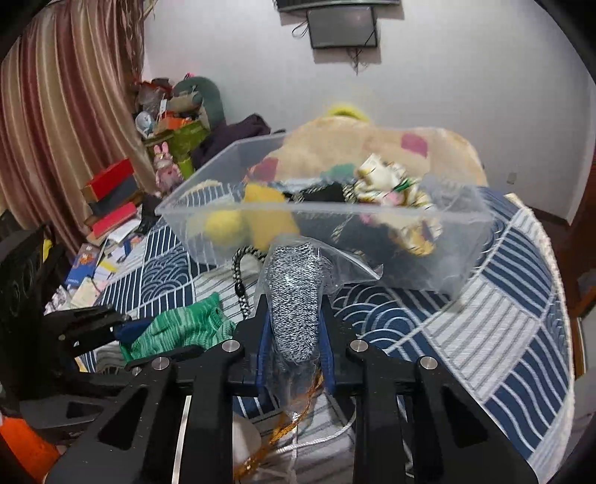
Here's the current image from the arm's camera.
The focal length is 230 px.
is the surface at (363, 330) more distant from the lens than the bagged speckled sock
Write 1 for yes and 0 for no. Not visible? Then just say 'skip'. -> 1.
